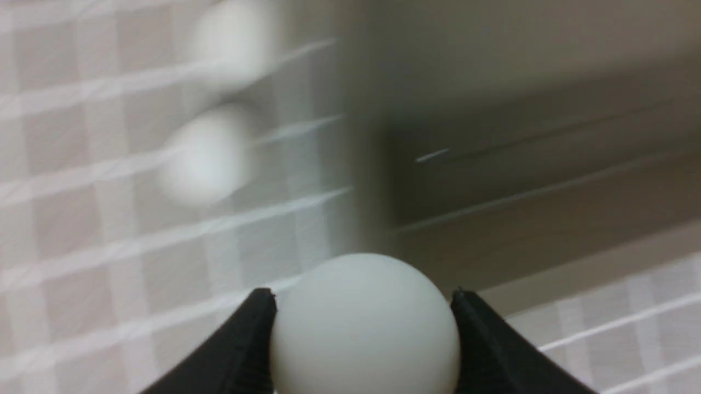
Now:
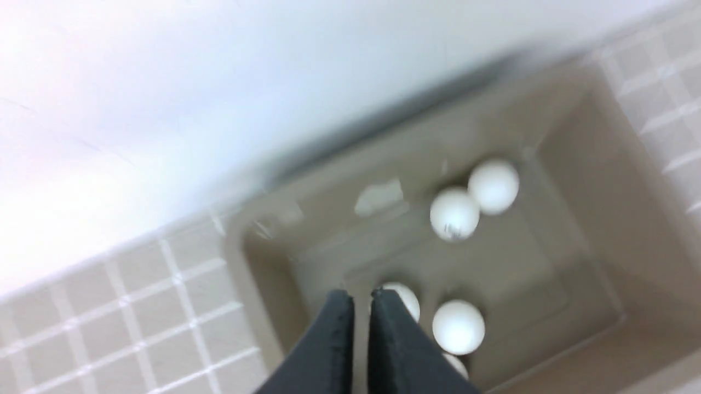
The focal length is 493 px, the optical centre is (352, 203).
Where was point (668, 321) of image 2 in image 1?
out of view
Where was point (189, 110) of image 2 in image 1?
out of view
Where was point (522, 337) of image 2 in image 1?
[627, 120]
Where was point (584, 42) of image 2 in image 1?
out of view
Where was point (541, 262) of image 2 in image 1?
[672, 30]
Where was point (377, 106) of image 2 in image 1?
out of view
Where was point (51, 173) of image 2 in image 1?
out of view
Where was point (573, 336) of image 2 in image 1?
[684, 132]
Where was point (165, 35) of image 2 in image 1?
out of view
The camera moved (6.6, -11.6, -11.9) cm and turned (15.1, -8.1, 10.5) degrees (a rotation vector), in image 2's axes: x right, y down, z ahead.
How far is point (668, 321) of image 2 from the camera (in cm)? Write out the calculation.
Same point in image 1: out of view, so can't triangulate
Estimated depth ≈ 35.8 cm
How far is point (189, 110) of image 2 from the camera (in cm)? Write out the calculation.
Same point in image 1: out of view, so can't triangulate
Estimated depth ≈ 26.8 cm
